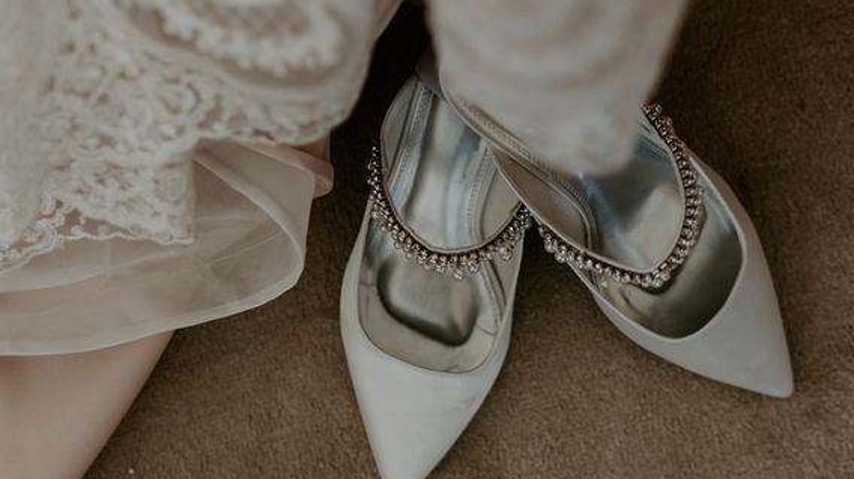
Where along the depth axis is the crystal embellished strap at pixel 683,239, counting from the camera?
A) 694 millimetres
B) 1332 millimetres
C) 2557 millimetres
A
